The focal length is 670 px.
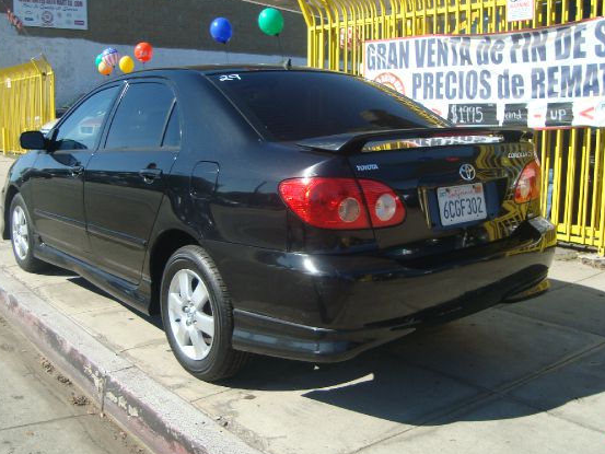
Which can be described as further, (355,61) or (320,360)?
(355,61)

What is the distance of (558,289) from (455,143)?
241 cm

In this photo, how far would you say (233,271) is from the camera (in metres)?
3.24

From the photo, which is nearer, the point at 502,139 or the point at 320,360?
the point at 320,360

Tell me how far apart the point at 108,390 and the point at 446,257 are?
195 centimetres

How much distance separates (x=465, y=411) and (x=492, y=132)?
1465mm

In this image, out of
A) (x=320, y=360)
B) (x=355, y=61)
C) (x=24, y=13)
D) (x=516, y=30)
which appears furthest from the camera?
(x=24, y=13)

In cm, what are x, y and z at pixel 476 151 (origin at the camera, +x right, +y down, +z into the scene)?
(88, -38, 339)

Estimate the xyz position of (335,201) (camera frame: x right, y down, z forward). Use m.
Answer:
(0.14, -0.11, 2.91)

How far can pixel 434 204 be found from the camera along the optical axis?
10.4 feet

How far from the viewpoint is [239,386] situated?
3.63 metres

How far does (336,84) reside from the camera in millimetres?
4144

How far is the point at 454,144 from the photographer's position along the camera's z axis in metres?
3.31

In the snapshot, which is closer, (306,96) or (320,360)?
(320,360)

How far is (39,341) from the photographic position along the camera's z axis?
4.53 m

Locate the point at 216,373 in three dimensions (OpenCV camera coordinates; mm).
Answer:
(-459, 779, 3537)

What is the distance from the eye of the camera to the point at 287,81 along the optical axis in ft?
13.0

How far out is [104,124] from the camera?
4.61 metres

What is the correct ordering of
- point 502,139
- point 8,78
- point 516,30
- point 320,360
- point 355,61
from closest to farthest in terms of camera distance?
1. point 320,360
2. point 502,139
3. point 516,30
4. point 355,61
5. point 8,78

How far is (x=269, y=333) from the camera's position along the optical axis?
3.13m

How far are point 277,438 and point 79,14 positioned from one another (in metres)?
26.6

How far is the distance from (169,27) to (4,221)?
965 inches

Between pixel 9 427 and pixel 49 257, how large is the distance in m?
2.05
